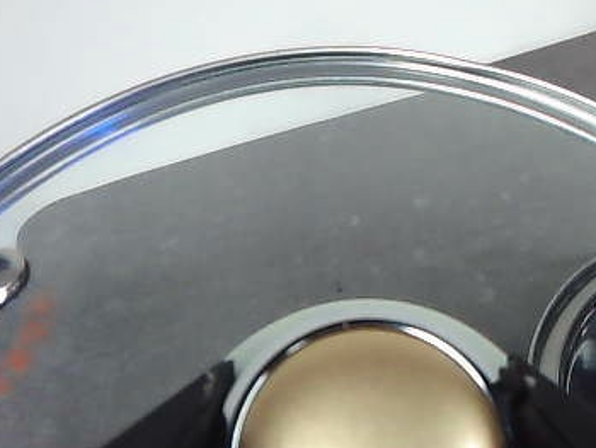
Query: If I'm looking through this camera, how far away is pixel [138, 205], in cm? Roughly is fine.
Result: 85 centimetres
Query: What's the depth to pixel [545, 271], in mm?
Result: 603 millimetres
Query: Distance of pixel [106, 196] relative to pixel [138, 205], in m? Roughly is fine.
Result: 0.05 metres
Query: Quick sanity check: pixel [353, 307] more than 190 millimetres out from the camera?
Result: no
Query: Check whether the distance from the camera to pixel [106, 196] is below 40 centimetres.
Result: no
